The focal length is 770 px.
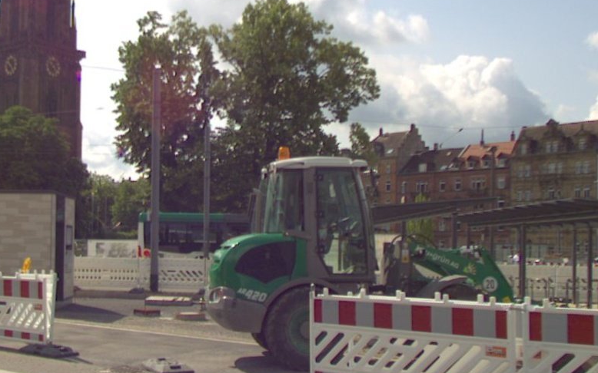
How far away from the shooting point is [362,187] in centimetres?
1044

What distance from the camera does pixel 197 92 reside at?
63918 millimetres

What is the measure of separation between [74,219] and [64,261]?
159cm

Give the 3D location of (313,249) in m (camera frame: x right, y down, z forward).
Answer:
(0.14, 0.66, 8.37)

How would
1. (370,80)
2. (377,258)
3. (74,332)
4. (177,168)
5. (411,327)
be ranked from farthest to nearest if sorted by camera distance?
(370,80) → (177,168) → (74,332) → (377,258) → (411,327)

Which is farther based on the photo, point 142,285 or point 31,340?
point 142,285

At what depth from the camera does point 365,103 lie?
60.1 meters

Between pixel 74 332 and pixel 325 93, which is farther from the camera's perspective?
pixel 325 93

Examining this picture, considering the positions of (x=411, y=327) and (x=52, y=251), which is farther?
(x=52, y=251)

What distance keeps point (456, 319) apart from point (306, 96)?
5206 cm

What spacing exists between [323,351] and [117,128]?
164ft

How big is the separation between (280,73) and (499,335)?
4918 centimetres

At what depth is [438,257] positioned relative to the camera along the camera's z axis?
10.7 m

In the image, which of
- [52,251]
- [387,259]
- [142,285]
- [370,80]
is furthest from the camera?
[370,80]

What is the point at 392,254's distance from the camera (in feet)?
35.4

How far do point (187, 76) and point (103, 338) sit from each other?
5542 centimetres

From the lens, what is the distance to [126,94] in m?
58.7

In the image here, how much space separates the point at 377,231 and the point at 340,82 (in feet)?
166

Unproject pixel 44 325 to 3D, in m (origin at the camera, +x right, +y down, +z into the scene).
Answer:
(-3.63, 1.95, 10.53)

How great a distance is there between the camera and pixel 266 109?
57.8 m

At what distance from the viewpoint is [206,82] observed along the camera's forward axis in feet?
209

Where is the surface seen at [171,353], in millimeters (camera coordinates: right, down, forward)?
(-1834, 2339, 10824)

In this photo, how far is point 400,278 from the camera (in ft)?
34.8
